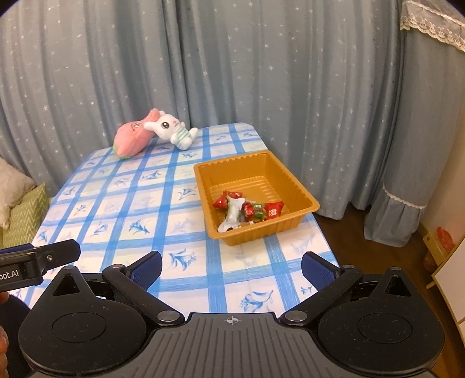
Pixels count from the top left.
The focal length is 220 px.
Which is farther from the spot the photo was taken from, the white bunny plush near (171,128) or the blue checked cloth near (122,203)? the white bunny plush
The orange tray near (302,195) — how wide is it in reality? 21.4 cm
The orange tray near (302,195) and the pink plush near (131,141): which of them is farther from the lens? the pink plush
